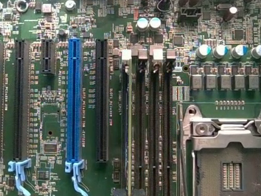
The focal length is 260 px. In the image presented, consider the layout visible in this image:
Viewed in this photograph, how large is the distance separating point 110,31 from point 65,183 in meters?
0.12

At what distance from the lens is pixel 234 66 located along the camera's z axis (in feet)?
0.66

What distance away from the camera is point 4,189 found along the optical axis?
19.4 cm

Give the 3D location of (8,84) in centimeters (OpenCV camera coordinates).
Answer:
(-9.5, -1.1, 19.8)

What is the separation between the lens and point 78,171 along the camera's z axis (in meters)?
0.19

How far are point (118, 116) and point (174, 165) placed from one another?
55 mm

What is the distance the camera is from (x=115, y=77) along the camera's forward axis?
20.0 cm

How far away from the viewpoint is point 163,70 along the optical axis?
196 mm

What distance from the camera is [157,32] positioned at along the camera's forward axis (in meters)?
0.20

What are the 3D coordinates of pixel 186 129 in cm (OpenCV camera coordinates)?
(4.1, 2.3, 19.6)

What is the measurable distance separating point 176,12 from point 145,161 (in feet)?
0.38

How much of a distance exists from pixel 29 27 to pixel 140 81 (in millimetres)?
97

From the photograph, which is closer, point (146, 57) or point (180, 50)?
point (146, 57)

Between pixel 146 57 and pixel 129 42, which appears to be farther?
pixel 129 42

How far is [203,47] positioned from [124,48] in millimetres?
59

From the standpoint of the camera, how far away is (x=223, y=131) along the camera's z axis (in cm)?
19.3

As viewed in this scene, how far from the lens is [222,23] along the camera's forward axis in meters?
0.20

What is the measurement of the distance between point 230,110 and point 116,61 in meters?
0.09

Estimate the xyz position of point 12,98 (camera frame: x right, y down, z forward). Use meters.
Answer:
(-0.091, 0.001, 0.198)

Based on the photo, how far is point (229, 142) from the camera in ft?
0.63
